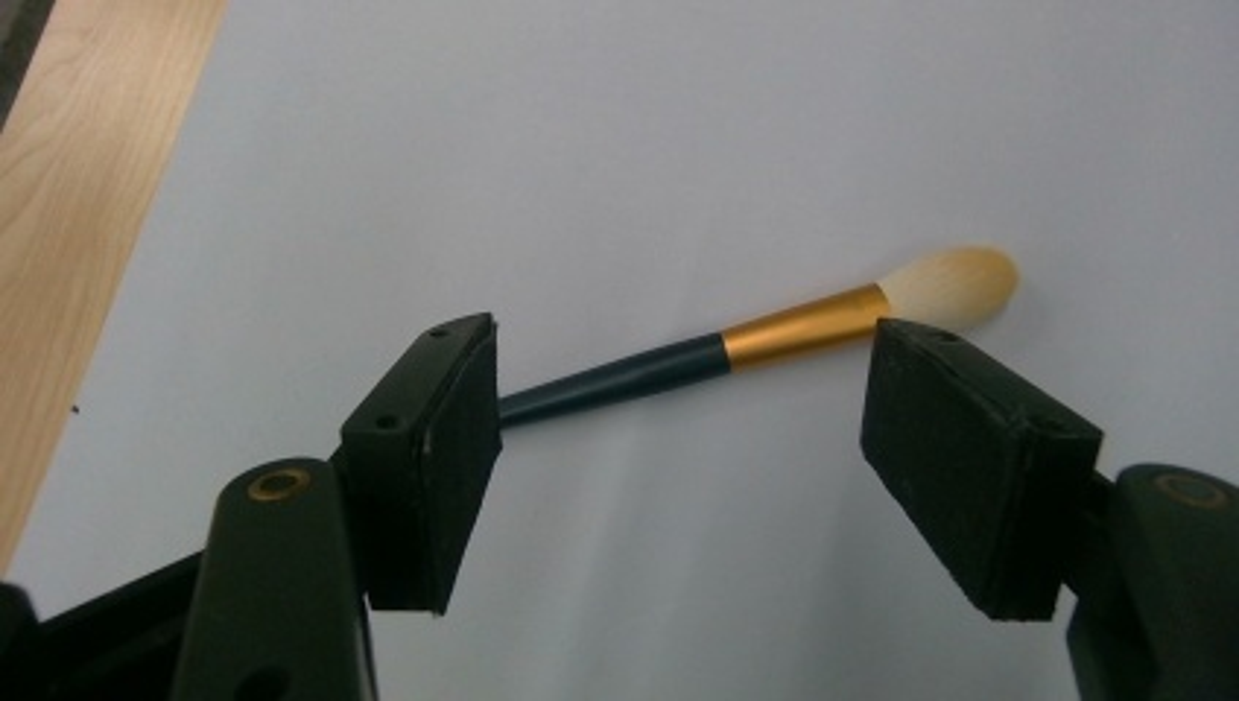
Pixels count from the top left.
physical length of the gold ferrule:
4.6 cm
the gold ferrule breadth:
1.3 cm
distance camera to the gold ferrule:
17.6 cm
